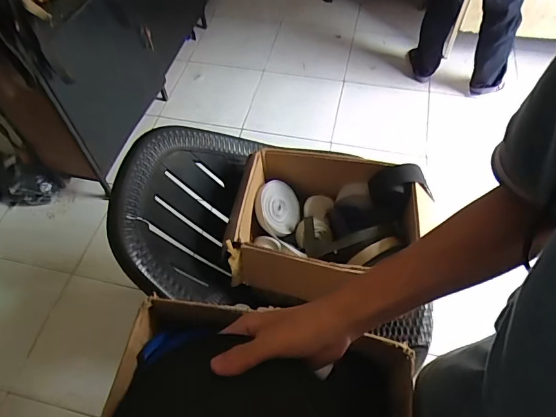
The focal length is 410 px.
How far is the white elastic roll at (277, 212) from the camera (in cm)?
101.6
